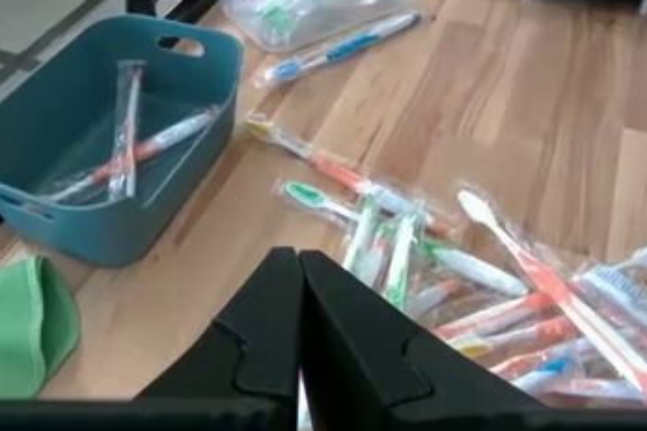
1. Do you know how wide the grey-blue plastic bin at (40, 139) is?
(A) 338 millimeters
(B) 218 millimeters
(C) 526 millimeters
(D) 818 millimeters
(B) 218 millimeters
2. How much distance separates the camera from the grey-blue plastic bin at (40, 139)?
(A) 473 millimeters
(B) 887 millimeters
(A) 473 millimeters
3. Range to the toothbrush at (623, 357)?
(A) 211 millimeters
(B) 492 millimeters
(C) 323 millimeters
(D) 751 millimeters
(C) 323 millimeters
